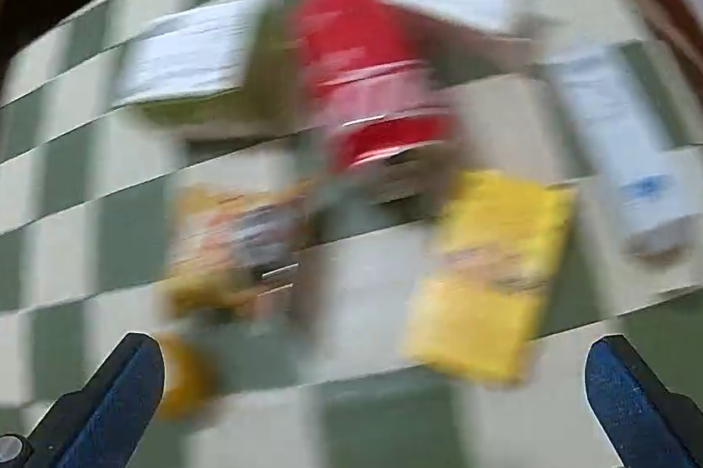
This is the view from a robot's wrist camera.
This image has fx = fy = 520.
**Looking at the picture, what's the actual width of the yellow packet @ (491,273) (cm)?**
The yellow packet @ (491,273) measures 5.5 cm across.

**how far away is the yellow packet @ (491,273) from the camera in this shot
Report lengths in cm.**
The camera is separated from the yellow packet @ (491,273) by 23.9 cm.

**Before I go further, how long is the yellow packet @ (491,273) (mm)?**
Tip to tip, the yellow packet @ (491,273) measures about 101 mm.

